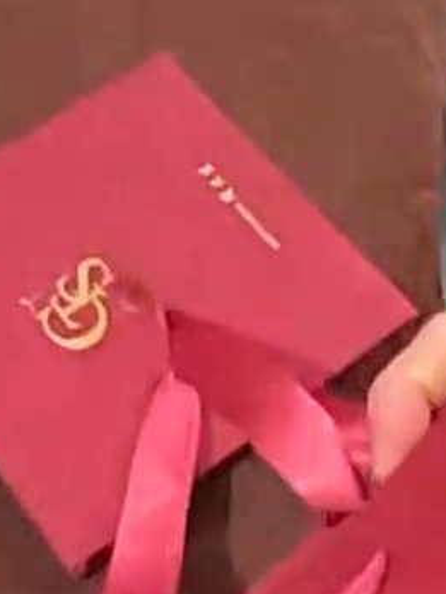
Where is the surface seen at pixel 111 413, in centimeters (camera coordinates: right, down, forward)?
(-3.6, 3.7, 35.2)

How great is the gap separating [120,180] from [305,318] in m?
0.083

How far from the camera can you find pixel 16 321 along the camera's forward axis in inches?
14.24

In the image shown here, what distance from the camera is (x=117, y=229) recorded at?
377 mm

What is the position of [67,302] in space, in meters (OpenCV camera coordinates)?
(-0.052, 0.002, 0.363)

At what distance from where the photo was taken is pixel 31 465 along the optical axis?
0.345 m

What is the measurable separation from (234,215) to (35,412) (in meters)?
0.097

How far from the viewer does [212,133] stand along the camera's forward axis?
396mm

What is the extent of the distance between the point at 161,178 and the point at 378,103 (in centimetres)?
10.0

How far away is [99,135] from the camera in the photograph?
39.3 centimetres

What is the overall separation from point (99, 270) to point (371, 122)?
13.1cm

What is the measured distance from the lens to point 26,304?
0.364m

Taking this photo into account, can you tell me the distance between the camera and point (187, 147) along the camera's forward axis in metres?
0.392

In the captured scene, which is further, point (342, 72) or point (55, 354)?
point (342, 72)

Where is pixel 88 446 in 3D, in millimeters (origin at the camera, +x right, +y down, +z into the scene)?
(-43, 47, 348)

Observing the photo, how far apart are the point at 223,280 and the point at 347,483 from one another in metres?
0.124

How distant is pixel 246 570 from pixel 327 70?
7.97 inches

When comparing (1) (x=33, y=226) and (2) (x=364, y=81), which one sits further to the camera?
(2) (x=364, y=81)

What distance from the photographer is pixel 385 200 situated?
0.421 m

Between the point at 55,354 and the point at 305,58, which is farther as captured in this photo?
the point at 305,58

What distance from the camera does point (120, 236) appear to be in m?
0.375
